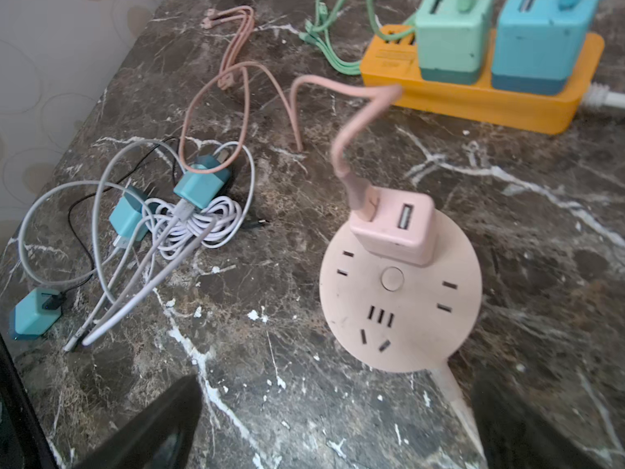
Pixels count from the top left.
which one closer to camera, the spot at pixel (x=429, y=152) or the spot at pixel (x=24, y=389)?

spot at pixel (x=429, y=152)

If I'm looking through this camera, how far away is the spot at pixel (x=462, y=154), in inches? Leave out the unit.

7.8

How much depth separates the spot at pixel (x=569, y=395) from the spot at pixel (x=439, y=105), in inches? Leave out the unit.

2.9

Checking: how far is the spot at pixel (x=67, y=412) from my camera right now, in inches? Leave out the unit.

12.2

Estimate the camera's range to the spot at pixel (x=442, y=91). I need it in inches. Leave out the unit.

7.7

